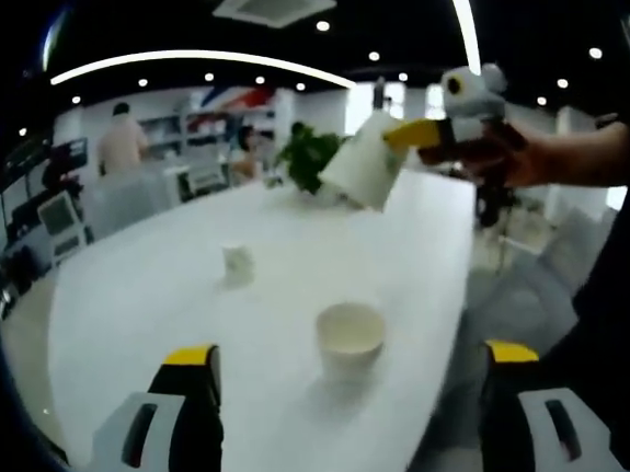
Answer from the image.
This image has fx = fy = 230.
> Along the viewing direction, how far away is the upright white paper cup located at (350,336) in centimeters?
It's 21 centimeters away.
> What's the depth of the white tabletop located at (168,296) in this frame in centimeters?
41 centimeters.
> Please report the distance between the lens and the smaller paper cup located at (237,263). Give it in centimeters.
The smaller paper cup located at (237,263) sits about 43 centimeters away.
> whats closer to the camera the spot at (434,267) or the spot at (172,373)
The spot at (172,373) is the nearer one.
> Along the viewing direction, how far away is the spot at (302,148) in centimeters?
It's about 78 centimeters away.
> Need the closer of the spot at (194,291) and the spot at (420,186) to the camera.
the spot at (194,291)
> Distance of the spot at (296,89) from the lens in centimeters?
593 centimeters or so.
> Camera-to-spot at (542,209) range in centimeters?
313 centimeters, roughly.
